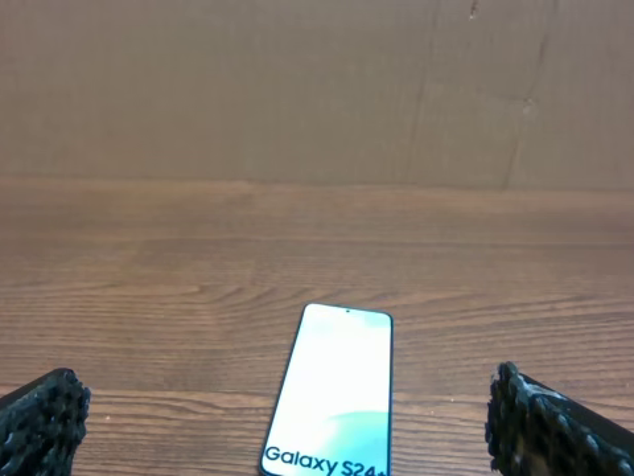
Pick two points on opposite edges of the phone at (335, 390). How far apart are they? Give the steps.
Real size: about 7.3 cm
Edge pixels: (281, 389), (390, 391)
Apparent size = sqrt((390 - 281)^2 + (391 - 389)^2) = 109 px
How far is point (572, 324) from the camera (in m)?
0.367
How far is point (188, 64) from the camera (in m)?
0.547
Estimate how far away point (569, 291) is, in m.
0.409
